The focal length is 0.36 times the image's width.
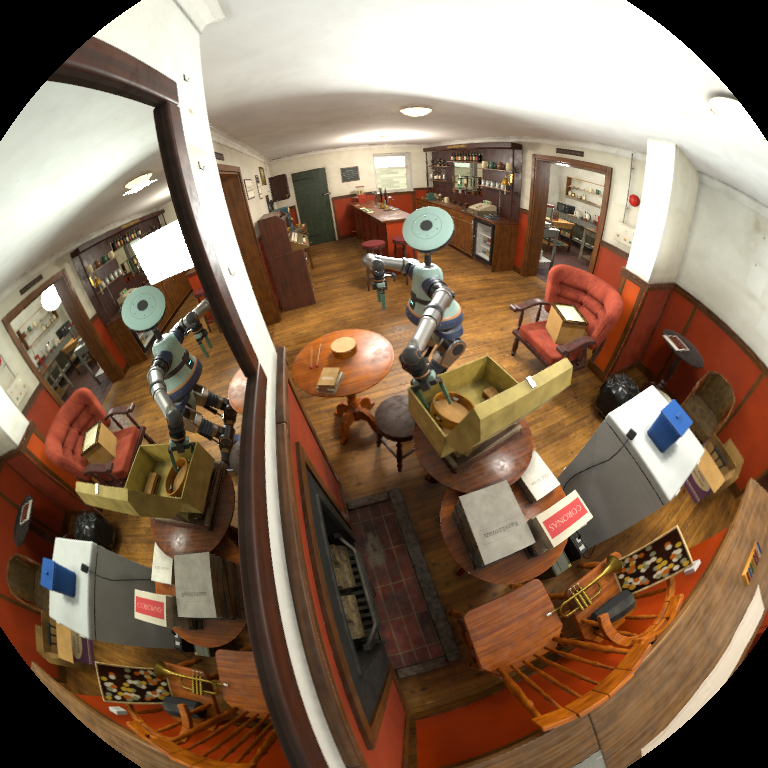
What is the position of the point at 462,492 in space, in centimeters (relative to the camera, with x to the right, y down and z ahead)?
(31.9, 44.1, 102.3)

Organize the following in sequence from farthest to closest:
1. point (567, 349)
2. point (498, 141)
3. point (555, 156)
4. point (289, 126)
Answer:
1. point (498, 141)
2. point (555, 156)
3. point (289, 126)
4. point (567, 349)

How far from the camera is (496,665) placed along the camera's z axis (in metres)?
0.632

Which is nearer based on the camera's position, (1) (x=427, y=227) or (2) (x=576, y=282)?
(1) (x=427, y=227)

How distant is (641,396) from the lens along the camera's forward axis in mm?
1054

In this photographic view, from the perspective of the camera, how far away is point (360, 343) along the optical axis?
5.896 ft

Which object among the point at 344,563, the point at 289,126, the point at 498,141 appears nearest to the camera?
the point at 344,563

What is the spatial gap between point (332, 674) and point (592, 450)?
1520mm

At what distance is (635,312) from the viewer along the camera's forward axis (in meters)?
1.633

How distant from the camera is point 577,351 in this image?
6.563 ft

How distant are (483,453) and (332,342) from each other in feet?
4.013

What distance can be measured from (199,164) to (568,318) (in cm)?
251.1

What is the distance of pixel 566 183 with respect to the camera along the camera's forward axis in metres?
5.153

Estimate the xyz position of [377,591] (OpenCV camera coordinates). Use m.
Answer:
(-0.037, 1.192, 1.259)

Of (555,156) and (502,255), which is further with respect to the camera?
(502,255)

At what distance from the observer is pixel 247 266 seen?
2.858 m

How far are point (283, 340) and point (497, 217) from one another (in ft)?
12.733

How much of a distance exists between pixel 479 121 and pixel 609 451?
12.158ft

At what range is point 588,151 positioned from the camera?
1780mm

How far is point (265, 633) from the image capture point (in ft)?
0.759

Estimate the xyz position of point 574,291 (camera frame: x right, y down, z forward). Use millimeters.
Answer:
(1855, -901, 2111)

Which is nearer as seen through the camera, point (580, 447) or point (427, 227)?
point (427, 227)

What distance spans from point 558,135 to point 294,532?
14.321 feet
